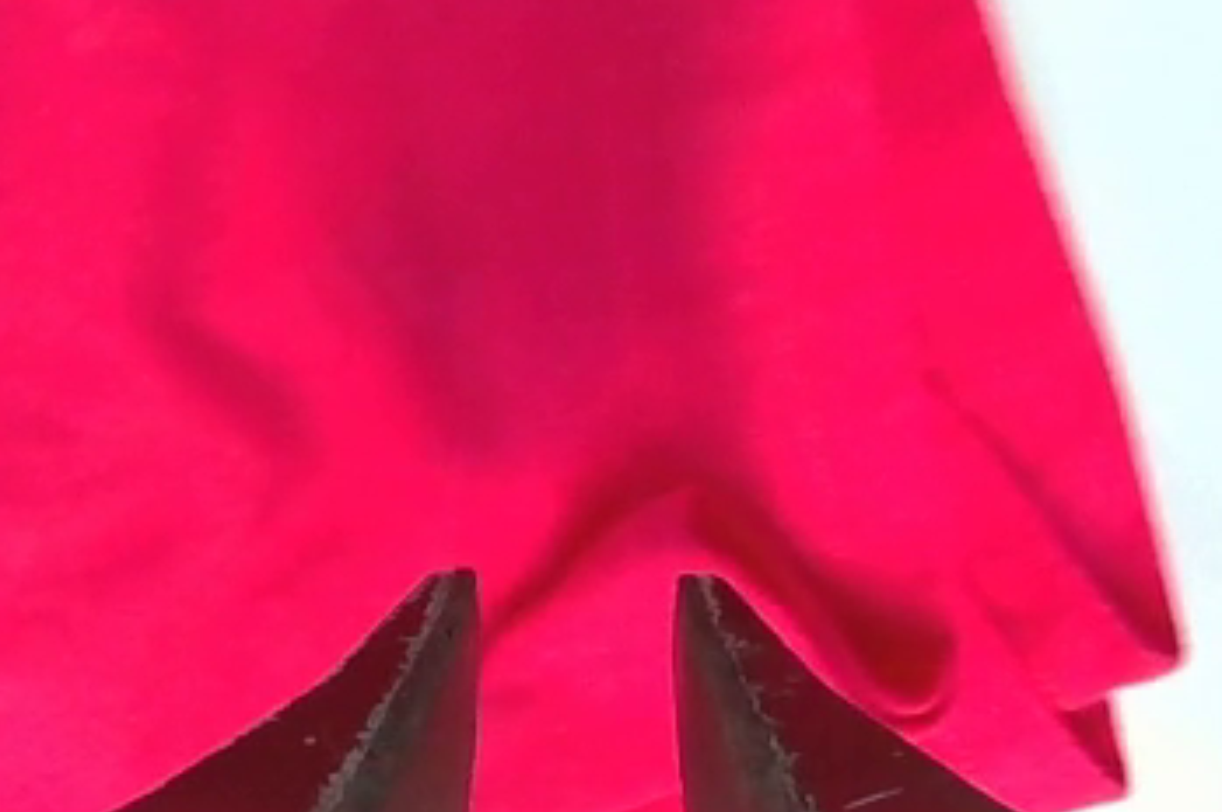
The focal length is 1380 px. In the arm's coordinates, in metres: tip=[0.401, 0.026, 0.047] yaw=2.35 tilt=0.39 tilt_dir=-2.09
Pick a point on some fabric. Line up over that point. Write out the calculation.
Fabric: at (446, 138)
Where the gripper would land: (589, 516)
Gap right in the picture: about -0.014 m
Gap up in the picture: about 0.045 m
Picture right, in the arm's axes = (cos(yaw), sin(yaw)) = (cos(2.35), sin(2.35)) = (-0.703, 0.711)
Picture up, in the arm's axes = (-sin(yaw), cos(yaw)) = (-0.711, -0.703)
Move = gap right * picture right + gap up * picture up = -0.014 * (-0.703, 0.711) + 0.045 * (-0.711, -0.703) = (-0.022, -0.042) m
Target = tip + move = (0.401, 0.026) + (-0.022, -0.042) = (0.379, -0.016) m
Distance to move = sqrt((-0.022)^2 + (-0.042)^2) = 0.047 m
Lined up to begin with (within 0.02 m)? 0.047 >= 0.02, so no
